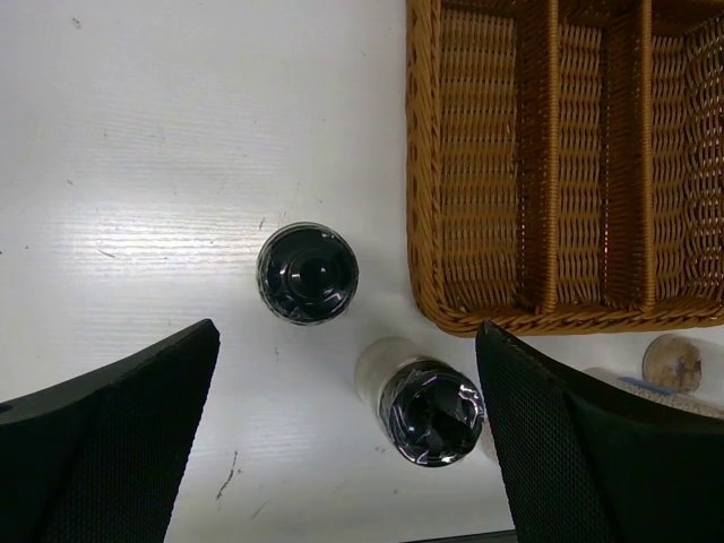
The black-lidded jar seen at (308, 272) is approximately 2.2 inches in width.
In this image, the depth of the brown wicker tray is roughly 15.4 inches.
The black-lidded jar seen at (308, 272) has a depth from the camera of 9.3 inches.
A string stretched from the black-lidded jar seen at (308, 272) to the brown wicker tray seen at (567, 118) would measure 11.6 inches.
